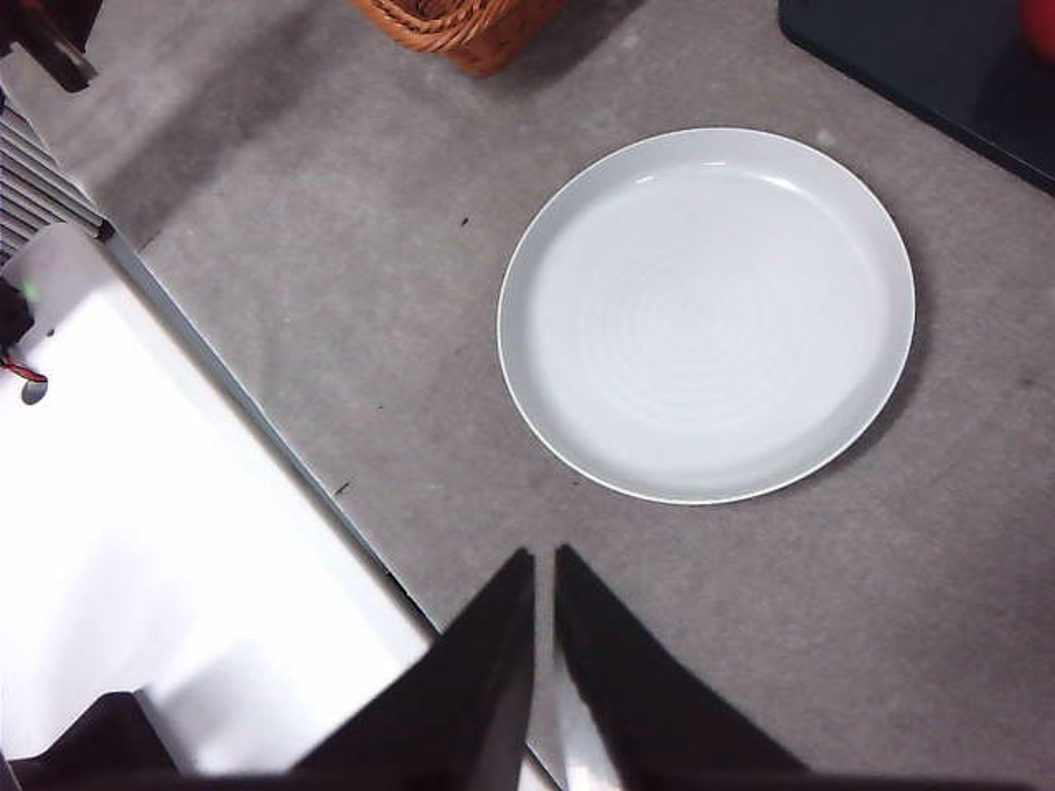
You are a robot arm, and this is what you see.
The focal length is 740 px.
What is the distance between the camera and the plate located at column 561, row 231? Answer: 37.9 cm.
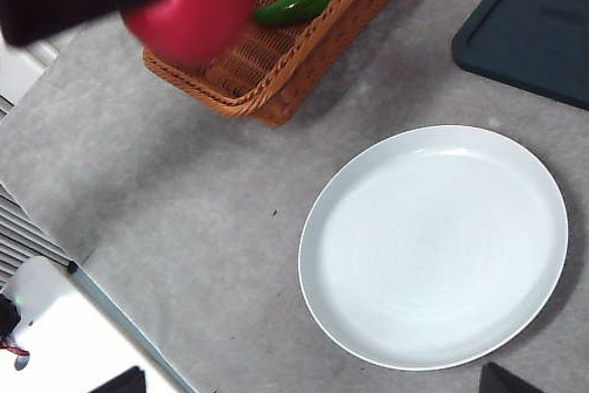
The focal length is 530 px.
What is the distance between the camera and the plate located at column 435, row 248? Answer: 37.2 cm.
